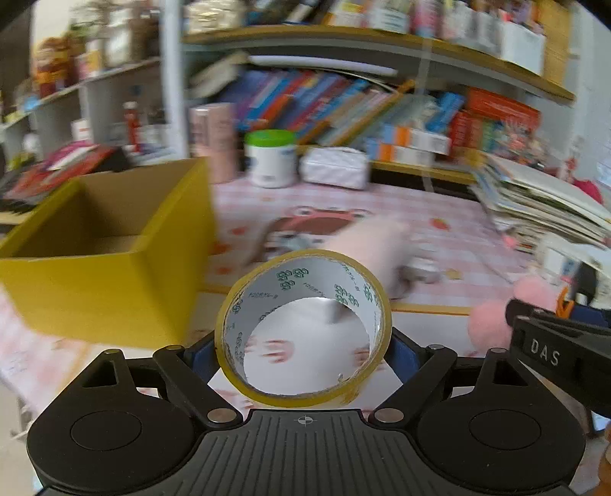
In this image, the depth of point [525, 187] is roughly 342 mm.
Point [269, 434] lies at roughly 53 mm from the camera.
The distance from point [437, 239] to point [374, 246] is 208 mm.
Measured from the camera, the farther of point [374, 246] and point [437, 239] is point [437, 239].
